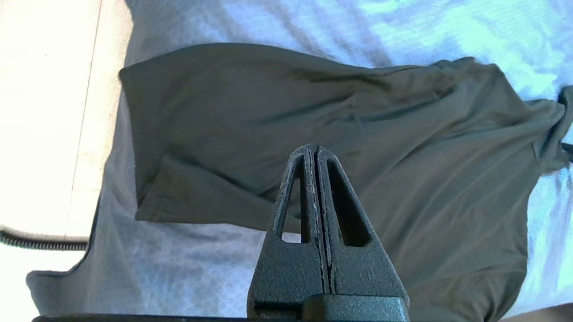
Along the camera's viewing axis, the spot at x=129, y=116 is 245mm out.
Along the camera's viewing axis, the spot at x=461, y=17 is 386mm out.
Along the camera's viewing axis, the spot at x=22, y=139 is 603mm out.
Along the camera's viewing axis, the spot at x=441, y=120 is 359mm out.
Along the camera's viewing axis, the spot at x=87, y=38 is 637mm out.
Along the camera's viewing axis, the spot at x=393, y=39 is 323mm out.
